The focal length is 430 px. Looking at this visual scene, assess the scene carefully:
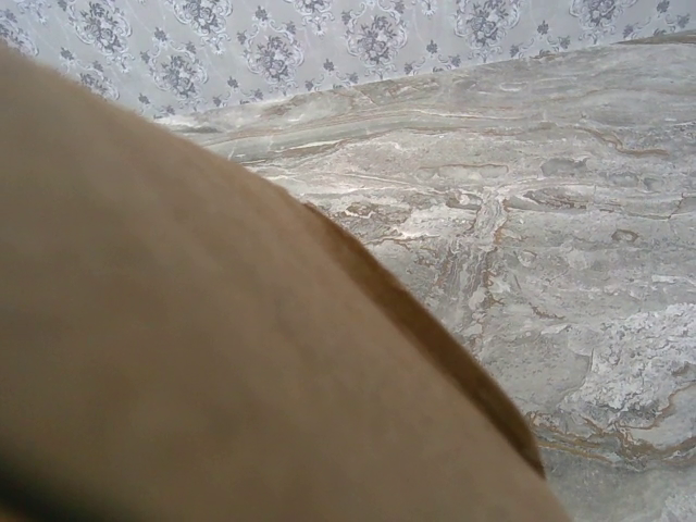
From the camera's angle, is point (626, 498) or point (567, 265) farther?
point (567, 265)

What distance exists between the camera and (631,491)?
0.18 metres

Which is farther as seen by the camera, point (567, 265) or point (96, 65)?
point (96, 65)

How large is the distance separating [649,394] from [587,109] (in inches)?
10.19

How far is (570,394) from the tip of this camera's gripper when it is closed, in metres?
0.16

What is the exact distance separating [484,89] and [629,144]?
14.5 cm

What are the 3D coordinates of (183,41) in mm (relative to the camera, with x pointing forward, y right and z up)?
(463, -183, 242)

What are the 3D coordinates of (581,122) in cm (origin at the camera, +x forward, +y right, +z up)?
(34.9, 19.2, 11.5)

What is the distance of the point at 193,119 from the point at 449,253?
0.36 metres

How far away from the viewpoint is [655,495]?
0.569ft

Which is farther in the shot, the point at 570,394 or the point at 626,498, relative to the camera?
the point at 570,394

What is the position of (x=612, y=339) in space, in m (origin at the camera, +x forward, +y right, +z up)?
(0.221, 0.138, -0.041)

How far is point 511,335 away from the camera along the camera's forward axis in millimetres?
233

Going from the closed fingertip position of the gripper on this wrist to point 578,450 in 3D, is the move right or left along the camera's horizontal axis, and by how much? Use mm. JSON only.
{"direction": "right", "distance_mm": 102}

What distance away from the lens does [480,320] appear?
0.799 feet

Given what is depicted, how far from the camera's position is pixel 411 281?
27.1 cm

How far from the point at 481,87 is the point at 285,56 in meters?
0.22

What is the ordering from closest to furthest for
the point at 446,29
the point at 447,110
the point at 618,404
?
the point at 618,404 → the point at 447,110 → the point at 446,29

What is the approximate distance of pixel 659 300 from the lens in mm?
230

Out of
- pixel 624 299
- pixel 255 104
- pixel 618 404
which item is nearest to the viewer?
pixel 618 404

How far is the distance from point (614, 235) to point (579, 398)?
117 mm

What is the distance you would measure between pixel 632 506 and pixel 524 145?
0.26 metres

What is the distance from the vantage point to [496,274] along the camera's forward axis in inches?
10.33

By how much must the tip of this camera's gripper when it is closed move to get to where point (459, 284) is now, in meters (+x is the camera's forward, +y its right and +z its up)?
(0.169, 0.067, 0.021)

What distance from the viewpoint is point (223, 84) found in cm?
49.8

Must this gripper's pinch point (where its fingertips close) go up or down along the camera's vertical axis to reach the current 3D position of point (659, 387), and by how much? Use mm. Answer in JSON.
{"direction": "down", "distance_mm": 25}

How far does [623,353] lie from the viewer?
0.21 metres
